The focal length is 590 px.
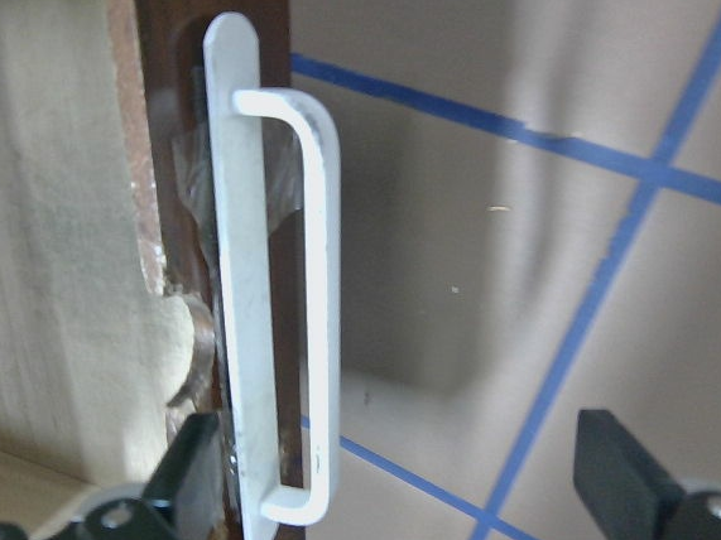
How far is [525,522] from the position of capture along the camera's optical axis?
14.39 inches

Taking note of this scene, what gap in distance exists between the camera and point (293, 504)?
8.78 inches

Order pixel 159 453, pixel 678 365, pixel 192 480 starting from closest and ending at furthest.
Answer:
1. pixel 192 480
2. pixel 678 365
3. pixel 159 453

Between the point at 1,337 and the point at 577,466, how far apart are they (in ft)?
1.13

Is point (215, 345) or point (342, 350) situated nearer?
point (215, 345)

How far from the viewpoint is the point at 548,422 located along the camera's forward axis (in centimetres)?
33.6

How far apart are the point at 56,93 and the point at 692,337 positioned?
0.32 m

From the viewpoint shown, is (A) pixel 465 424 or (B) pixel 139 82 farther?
(A) pixel 465 424

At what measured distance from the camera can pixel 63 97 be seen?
0.27 meters

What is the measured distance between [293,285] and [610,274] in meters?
0.17

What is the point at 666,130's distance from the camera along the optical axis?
0.26 metres

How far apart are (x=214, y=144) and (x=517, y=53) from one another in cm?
17.3

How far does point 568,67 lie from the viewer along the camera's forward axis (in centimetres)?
27.2

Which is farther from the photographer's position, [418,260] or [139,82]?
[418,260]

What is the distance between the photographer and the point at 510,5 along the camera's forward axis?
0.28 metres

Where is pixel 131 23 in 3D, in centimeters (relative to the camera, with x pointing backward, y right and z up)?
(-14.6, -5.6, 6.1)

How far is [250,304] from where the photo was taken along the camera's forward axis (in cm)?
19.3

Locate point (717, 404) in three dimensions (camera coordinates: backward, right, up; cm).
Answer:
(-29.1, 17.5, -6.6)

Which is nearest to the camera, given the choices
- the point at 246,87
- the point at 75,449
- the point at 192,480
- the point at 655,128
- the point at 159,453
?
the point at 192,480

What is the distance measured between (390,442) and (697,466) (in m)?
0.18

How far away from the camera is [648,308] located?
291mm

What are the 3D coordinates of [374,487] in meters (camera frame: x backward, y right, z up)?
(-0.415, 0.010, -0.154)
